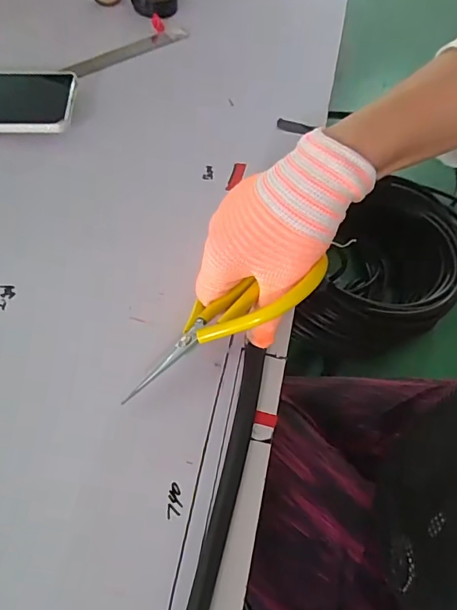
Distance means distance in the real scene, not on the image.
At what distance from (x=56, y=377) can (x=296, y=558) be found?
15.14 inches

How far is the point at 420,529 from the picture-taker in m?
0.313

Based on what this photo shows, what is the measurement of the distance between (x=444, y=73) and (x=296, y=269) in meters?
0.127

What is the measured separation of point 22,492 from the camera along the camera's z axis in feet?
1.557

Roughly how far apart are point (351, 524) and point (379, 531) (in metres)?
0.022

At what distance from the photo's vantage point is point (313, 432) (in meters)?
0.410

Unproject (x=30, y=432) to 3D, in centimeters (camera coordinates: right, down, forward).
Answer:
(-25.6, 16.8, 52.1)

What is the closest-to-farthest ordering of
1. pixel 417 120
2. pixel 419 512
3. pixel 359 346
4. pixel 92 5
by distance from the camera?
pixel 417 120 < pixel 419 512 < pixel 92 5 < pixel 359 346

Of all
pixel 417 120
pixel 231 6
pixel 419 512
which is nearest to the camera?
pixel 417 120

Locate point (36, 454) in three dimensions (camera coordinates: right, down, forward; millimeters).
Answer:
(-245, 192, 508)

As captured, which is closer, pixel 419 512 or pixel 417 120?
pixel 417 120

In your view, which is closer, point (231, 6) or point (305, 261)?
point (305, 261)

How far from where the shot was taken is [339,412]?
17.52 inches

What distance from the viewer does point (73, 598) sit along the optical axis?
0.395 meters

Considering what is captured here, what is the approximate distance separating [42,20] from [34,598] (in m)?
0.658

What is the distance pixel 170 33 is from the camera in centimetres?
54.3

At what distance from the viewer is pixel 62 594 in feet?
1.302

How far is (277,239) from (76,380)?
403mm

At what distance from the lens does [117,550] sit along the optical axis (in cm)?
45.3

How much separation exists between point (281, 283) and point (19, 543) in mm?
407

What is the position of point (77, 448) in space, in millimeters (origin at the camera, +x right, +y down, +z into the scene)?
(-198, 190, 528)

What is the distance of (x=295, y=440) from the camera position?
0.386 m
